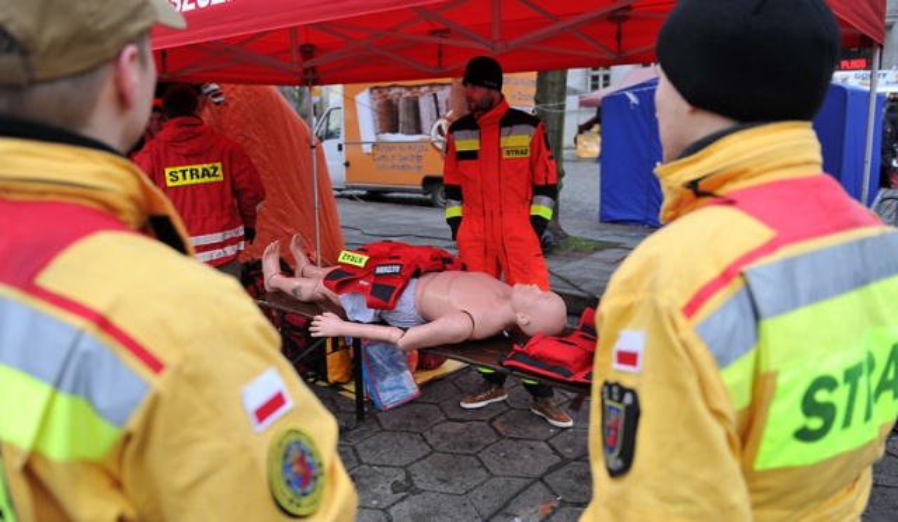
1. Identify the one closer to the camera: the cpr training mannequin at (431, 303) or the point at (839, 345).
point at (839, 345)
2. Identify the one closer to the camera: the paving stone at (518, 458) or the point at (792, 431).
point at (792, 431)
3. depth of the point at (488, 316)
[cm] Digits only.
386.2
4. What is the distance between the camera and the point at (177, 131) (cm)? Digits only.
446.9
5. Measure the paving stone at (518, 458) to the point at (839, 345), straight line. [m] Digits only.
2.215
